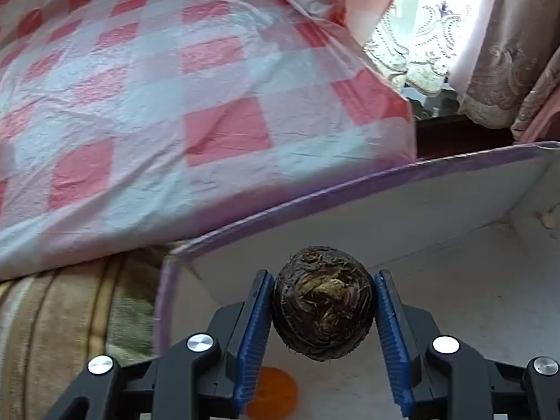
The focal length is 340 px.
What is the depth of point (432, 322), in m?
0.090
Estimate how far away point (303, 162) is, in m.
0.202
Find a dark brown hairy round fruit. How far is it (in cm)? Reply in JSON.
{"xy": [322, 302], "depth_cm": 10.2}
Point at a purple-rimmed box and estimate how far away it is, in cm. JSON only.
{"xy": [512, 289], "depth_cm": 27.0}
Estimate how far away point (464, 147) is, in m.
1.170
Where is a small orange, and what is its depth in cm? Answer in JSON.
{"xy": [273, 396], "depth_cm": 19.0}
